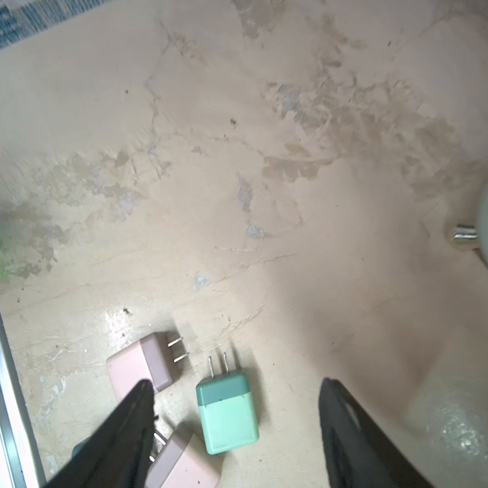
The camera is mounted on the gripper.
[request] What translation, sideways and vertical only, points the jaws at the mint-green plug adapter at (228, 419)? Roughly is fine.
[reply] left 0.01 m / down 0.11 m
[request] How far ahead of the fingertips, along the gripper's axis, is the mint-green plug adapter at (228, 419)? Roughly is fine.
[reply] 0.07 m
